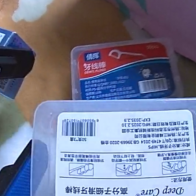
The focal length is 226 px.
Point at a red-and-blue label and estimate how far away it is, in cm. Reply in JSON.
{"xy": [123, 71], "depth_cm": 15.5}
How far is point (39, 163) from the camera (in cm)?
8.7
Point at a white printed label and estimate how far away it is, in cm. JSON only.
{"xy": [123, 155], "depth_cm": 8.7}
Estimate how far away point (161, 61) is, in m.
0.16
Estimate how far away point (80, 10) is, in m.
0.21
